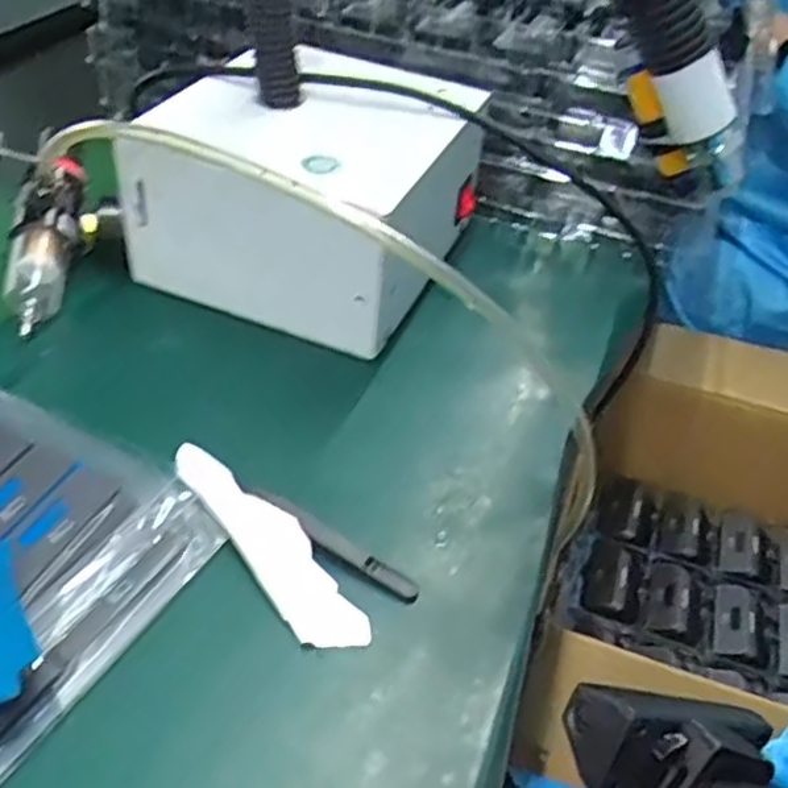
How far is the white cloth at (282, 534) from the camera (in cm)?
37.1
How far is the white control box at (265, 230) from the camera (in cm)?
52.5
